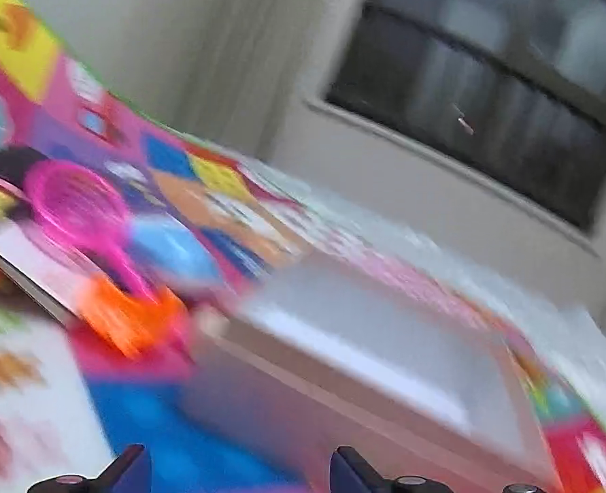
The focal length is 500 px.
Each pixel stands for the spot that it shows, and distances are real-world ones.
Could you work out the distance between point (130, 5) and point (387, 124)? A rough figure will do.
48in
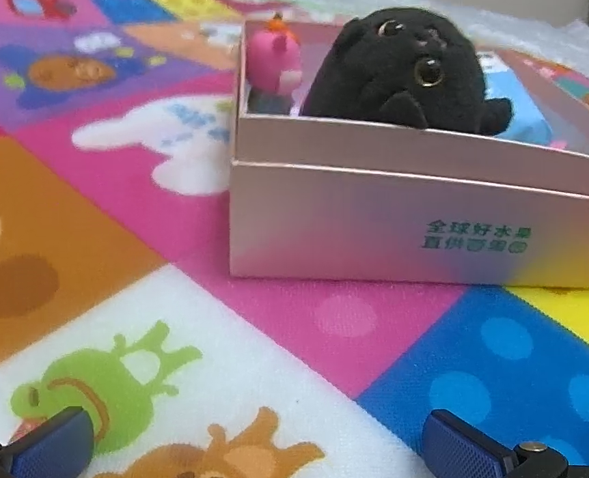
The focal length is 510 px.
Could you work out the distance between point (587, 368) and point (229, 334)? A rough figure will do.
6in
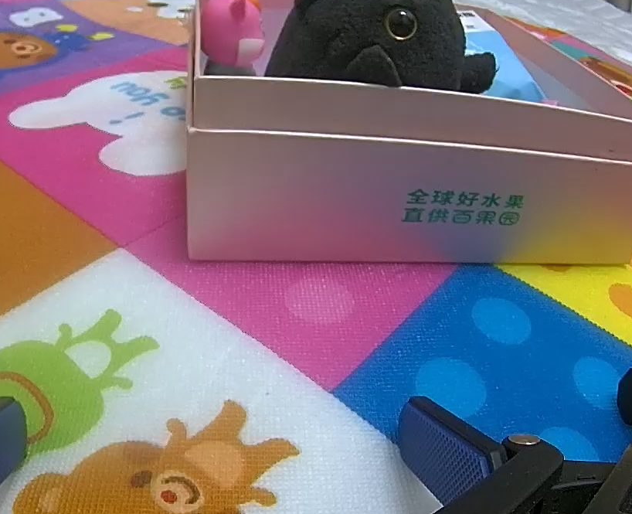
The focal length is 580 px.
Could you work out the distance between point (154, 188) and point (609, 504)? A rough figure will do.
8in
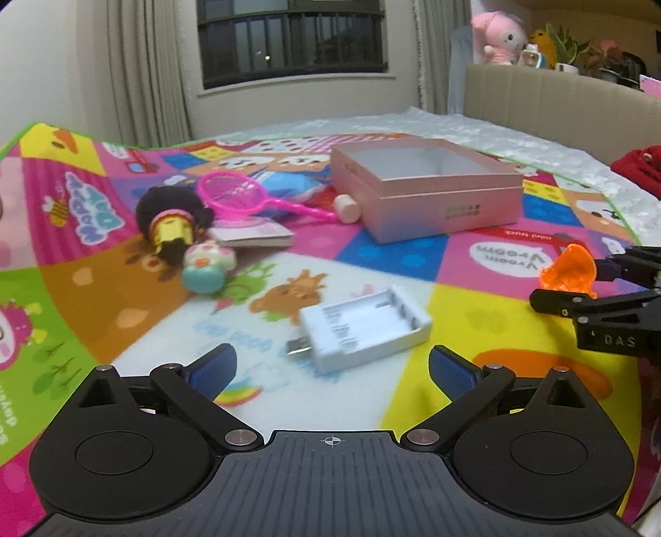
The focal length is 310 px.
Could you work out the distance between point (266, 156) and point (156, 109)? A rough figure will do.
61in
